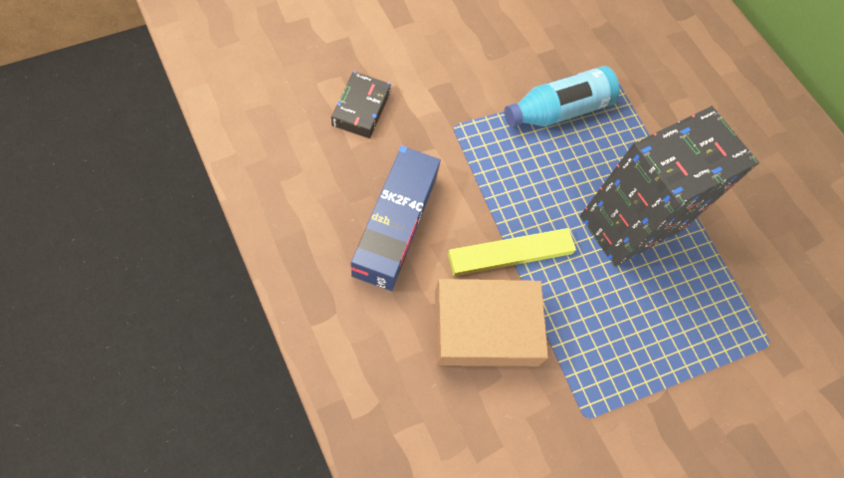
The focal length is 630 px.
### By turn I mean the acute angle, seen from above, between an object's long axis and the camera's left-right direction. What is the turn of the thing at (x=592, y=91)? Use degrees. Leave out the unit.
23

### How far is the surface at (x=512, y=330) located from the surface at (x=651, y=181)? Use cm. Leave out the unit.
23

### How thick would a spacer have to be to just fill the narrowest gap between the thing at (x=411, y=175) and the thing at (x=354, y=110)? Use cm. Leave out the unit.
6

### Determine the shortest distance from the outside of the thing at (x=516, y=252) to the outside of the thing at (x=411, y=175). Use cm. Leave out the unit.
5

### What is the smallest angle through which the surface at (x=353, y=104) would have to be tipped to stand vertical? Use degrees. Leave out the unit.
90

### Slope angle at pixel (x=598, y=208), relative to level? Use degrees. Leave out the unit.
90

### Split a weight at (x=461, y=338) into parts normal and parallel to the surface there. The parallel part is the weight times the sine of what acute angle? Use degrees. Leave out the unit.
0

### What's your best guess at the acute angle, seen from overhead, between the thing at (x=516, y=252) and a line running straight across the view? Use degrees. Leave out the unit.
13

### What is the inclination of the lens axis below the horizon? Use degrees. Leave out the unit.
66

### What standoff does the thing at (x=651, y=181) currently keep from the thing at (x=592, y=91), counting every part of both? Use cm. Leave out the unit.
12

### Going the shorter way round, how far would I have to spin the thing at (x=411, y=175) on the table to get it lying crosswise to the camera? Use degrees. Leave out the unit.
71

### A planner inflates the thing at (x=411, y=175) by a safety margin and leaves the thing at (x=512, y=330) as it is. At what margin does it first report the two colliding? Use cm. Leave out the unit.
5

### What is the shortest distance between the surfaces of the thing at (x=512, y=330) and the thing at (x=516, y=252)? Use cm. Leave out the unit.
2

